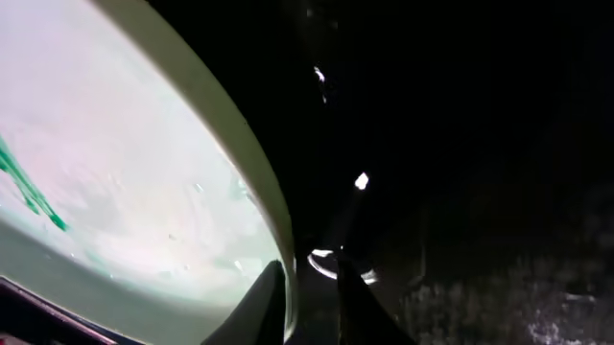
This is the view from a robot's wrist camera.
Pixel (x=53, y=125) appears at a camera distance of 11.0 cm.
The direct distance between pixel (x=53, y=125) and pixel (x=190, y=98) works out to 7.3 cm.
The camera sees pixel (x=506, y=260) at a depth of 8.1 cm.
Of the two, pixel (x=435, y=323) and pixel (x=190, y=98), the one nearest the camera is pixel (x=190, y=98).
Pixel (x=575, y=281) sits 7.8 cm from the camera.
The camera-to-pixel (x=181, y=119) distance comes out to 8.8 cm.
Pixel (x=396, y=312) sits 11.1 cm from the camera.
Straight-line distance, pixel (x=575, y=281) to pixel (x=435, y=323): 4.5 cm.
